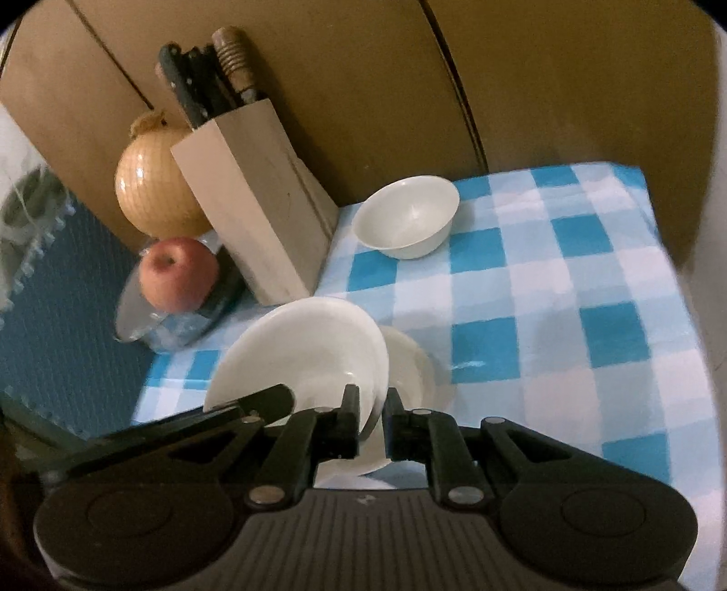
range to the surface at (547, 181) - 33.0 cm
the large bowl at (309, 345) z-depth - 18.9 cm
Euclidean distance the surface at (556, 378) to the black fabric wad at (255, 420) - not visible
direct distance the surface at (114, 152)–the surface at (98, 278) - 36.6 cm
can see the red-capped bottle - nope
